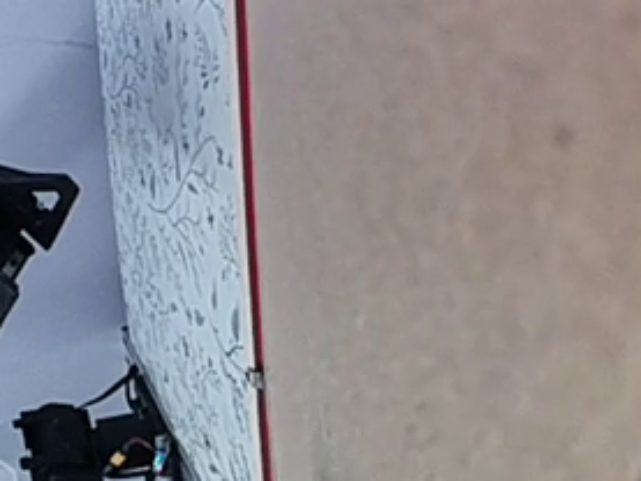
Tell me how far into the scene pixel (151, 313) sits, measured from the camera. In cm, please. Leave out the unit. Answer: 76.7
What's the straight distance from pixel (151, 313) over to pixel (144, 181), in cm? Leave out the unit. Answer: 15.5
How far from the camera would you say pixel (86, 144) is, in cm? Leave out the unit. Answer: 94.3
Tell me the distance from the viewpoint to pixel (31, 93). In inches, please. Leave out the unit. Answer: 35.4
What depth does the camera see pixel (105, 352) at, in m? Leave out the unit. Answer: 1.020
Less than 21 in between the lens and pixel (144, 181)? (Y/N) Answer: N
